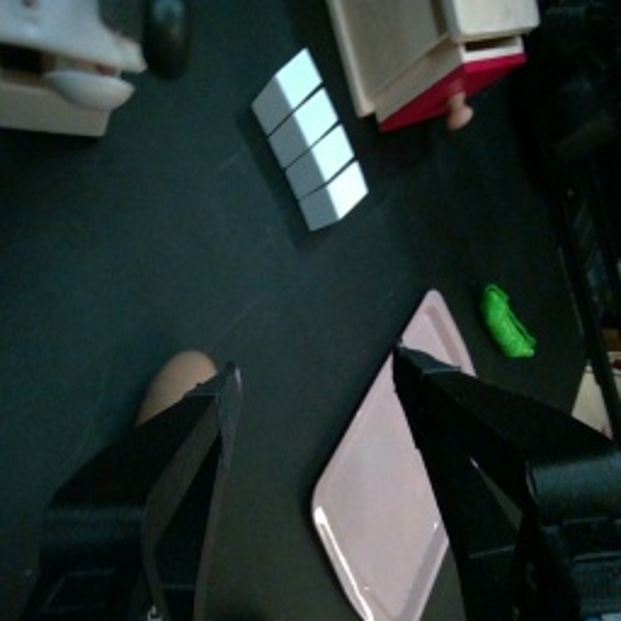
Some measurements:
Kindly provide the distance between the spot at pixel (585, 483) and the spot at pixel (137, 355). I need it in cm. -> 21.9 centimetres
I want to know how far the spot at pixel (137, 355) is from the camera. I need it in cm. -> 22.5 centimetres
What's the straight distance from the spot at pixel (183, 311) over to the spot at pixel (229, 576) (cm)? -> 13.1 centimetres
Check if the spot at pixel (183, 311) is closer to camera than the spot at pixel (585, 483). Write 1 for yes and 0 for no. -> 0
